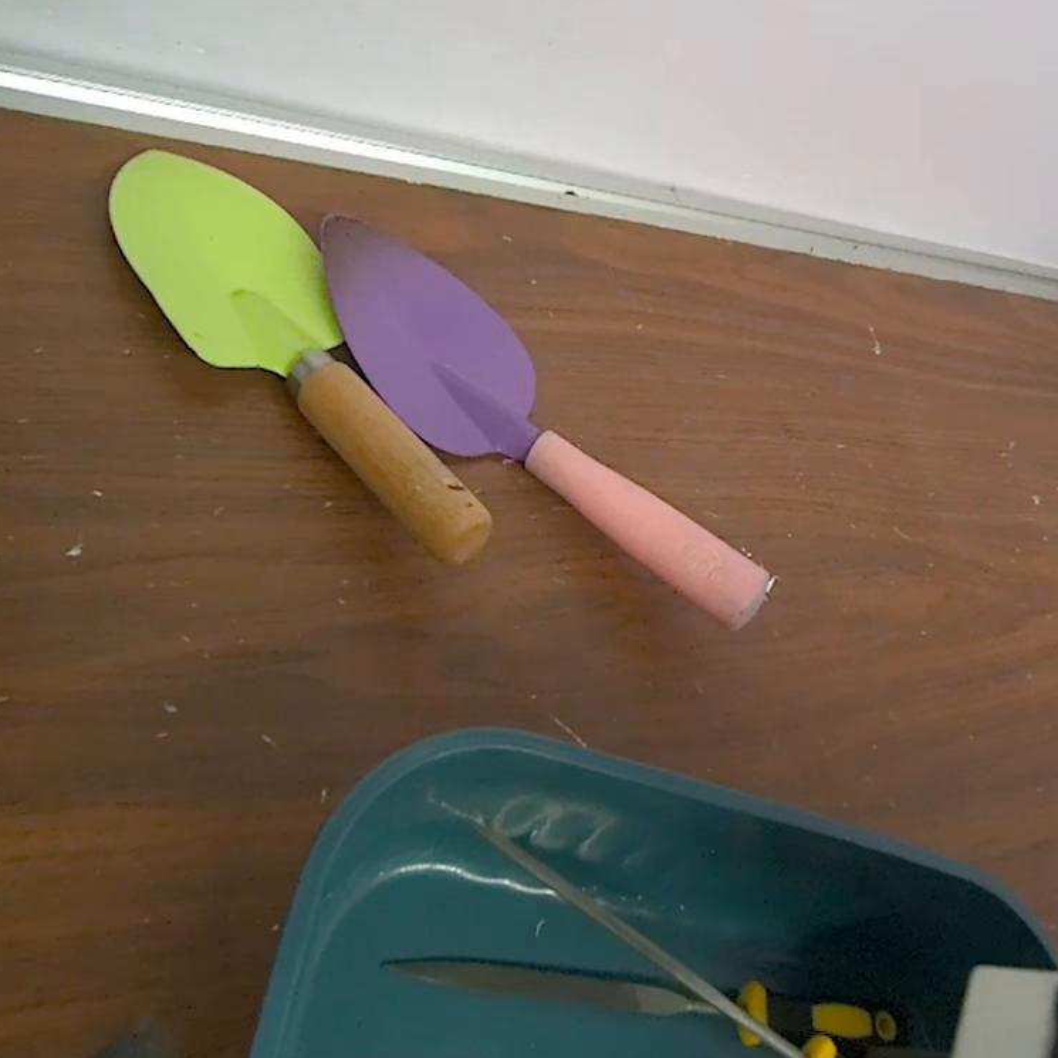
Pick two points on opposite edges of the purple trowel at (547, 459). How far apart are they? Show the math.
Actual size ≈ 19.4 cm
Endpoints: (320, 241), (698, 605)
Size in the image = √((698 − 320)² + (605 − 241)²) = 525 px
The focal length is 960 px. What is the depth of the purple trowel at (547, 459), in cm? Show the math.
Depth = focal length × actual size / size in the image = 960 × 19.4 / 525 = 35.5 cm
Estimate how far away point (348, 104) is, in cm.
42.1
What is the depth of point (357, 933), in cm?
26.6
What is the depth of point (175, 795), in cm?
26.4
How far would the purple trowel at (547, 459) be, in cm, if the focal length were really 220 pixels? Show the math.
Depth = focal length × actual size / size in the image = 220 × 19.4 / 525 = 8.1 cm
